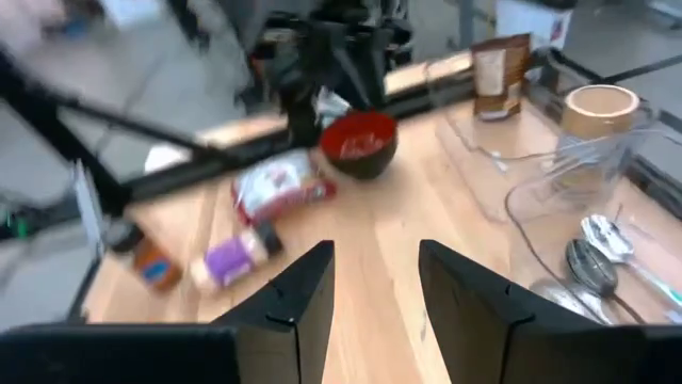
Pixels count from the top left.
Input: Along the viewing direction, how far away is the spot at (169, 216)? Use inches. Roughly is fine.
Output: Somewhere near 23 inches.
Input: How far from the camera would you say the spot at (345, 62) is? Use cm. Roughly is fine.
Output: Roughly 32 centimeters.
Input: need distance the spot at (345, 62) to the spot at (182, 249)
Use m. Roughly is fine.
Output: Roughly 0.37 meters.
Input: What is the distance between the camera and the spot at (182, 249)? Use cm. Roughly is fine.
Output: Close to 51 centimeters.
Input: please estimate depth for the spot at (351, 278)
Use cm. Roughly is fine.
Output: Depth: 40 centimeters.
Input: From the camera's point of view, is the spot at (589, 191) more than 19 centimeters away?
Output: yes
